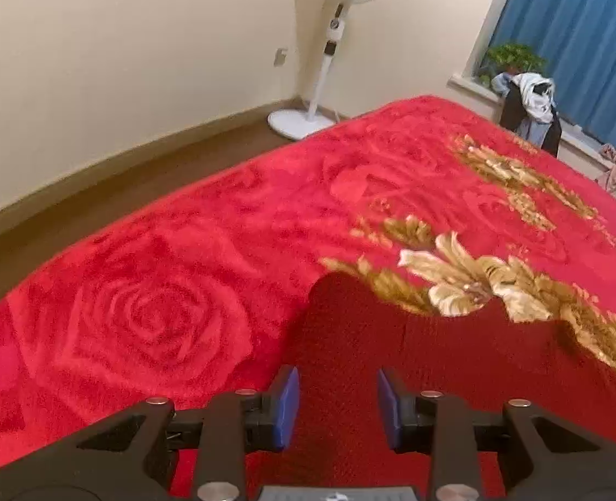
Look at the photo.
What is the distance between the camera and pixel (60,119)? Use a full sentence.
The z-distance from the camera to pixel (60,119) is 98.4 centimetres.

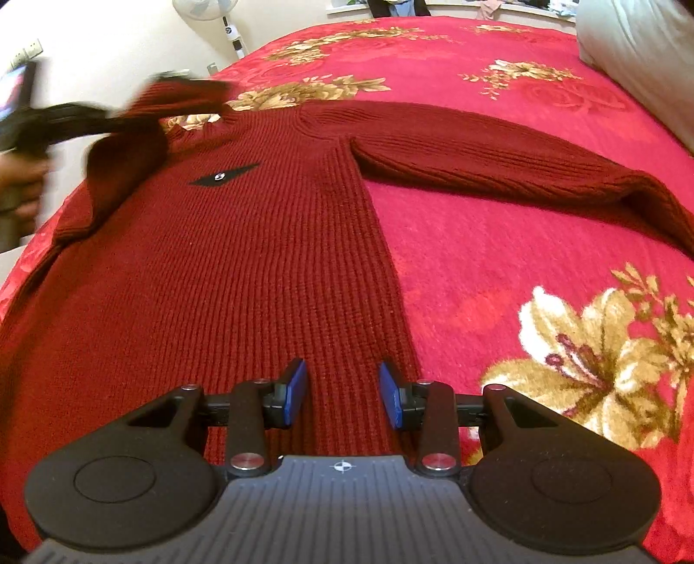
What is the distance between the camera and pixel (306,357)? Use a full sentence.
The z-distance from the camera to pixel (306,357) is 15.1 centimetres.

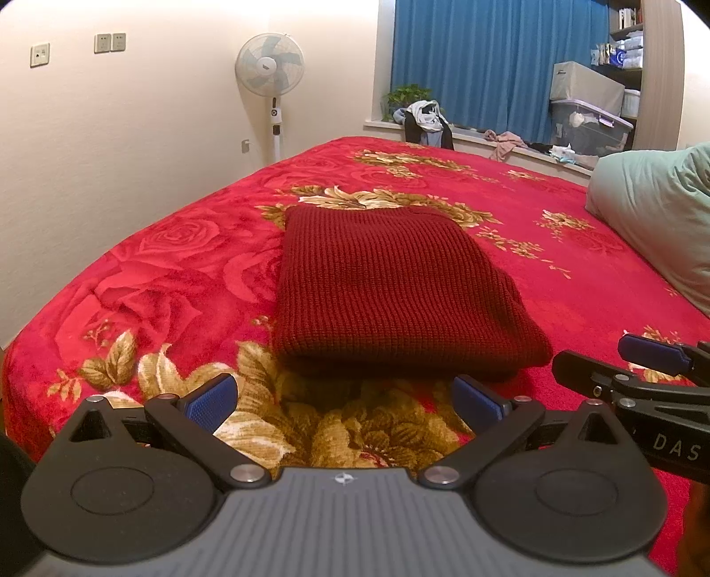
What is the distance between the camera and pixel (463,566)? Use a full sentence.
The z-distance from the camera to pixel (463,566) is 3.6 centimetres.

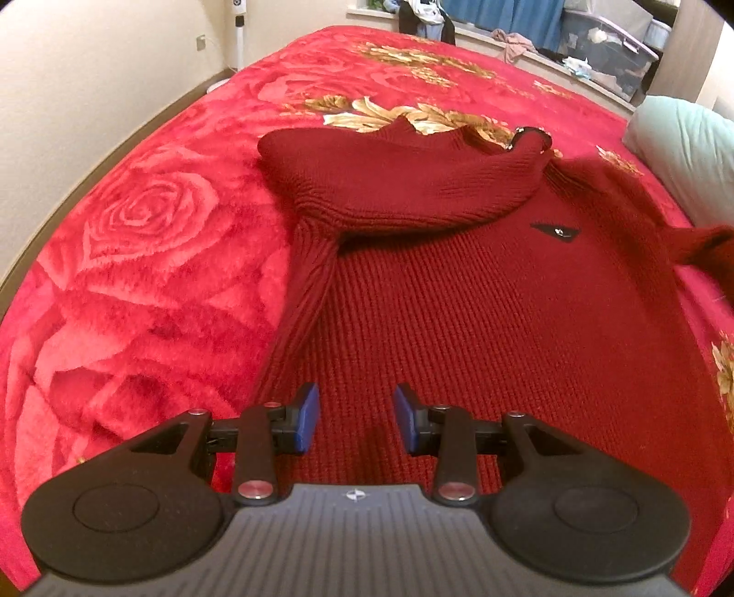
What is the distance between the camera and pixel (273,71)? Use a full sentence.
The z-distance from the camera to pixel (273,71) is 56.1 centimetres.

